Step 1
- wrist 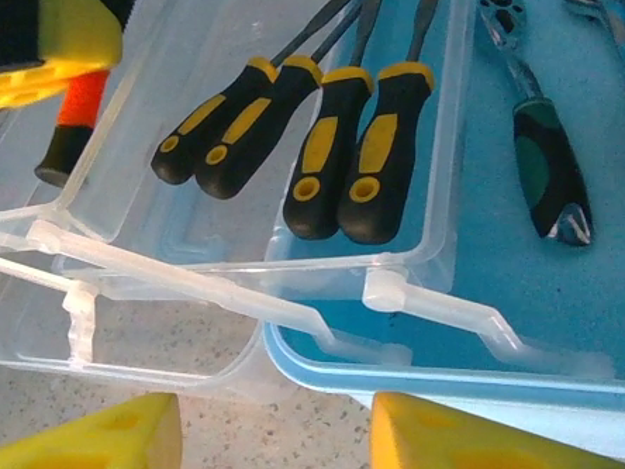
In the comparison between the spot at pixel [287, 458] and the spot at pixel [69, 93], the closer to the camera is the spot at pixel [69, 93].
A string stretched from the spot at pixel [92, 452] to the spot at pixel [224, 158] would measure 12.7 centimetres.
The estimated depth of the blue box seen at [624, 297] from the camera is 19.0 centimetres.
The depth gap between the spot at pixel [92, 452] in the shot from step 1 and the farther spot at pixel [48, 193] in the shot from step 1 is 12.0 centimetres.
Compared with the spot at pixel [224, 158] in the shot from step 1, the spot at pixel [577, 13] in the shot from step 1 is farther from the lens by 7.7 centimetres.
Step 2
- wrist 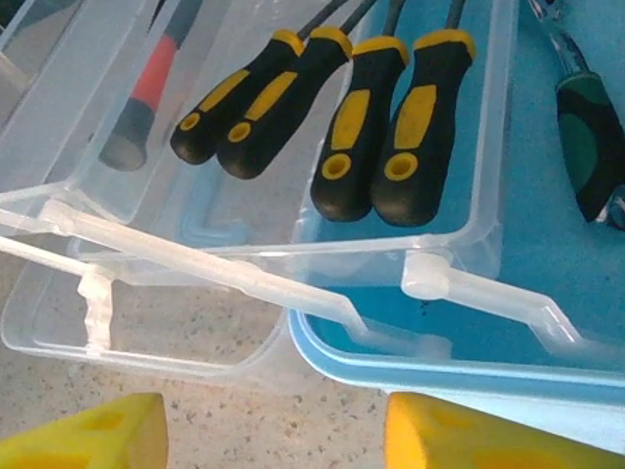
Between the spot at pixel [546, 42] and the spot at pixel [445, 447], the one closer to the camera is the spot at pixel [445, 447].
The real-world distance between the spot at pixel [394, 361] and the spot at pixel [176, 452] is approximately 14.3 centimetres.
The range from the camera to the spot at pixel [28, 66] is 23.4 centimetres.
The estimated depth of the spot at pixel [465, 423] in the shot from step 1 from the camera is 8.0 centimetres.
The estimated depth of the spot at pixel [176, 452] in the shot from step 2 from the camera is 23.1 centimetres.
